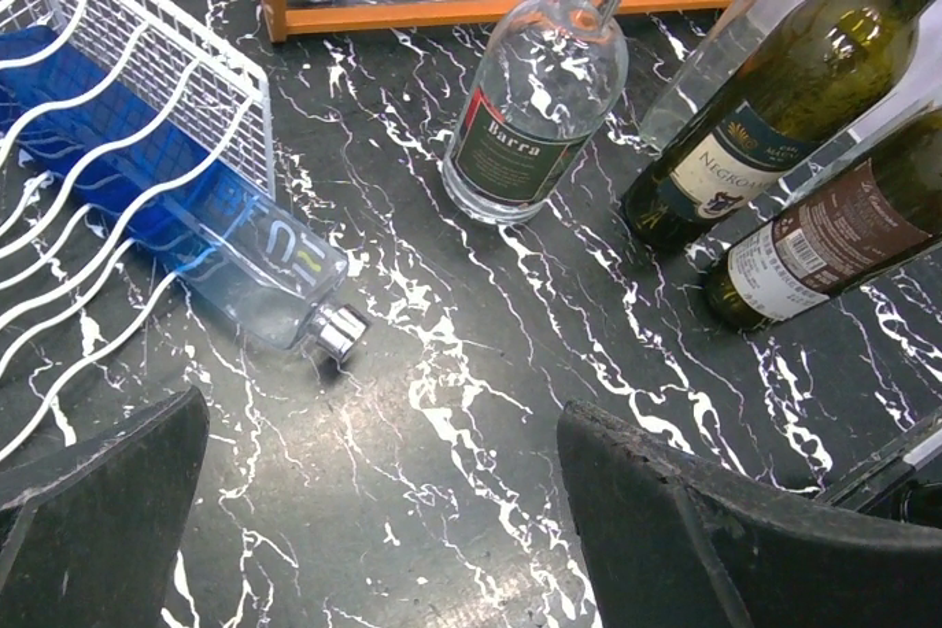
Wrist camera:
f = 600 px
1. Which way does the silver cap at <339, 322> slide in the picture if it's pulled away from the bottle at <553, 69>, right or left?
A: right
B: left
B: left
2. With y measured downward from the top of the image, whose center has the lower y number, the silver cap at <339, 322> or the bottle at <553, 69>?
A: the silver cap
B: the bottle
B: the bottle
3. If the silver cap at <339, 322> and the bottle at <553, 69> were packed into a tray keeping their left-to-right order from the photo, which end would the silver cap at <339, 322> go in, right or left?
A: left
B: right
A: left
